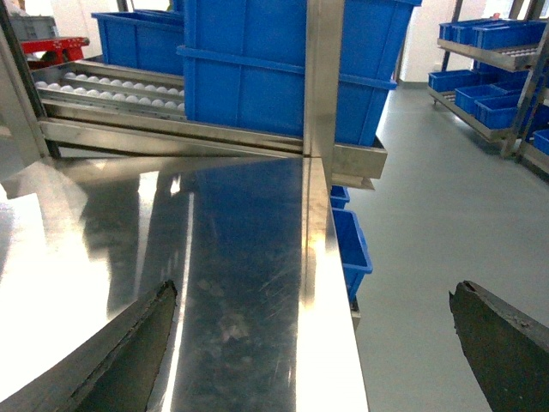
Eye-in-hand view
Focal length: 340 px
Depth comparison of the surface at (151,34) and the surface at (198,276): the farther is the surface at (151,34).
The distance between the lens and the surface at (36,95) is 0.73m.
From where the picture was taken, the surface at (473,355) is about 0.09m away.
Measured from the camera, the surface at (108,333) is 0.08m away.
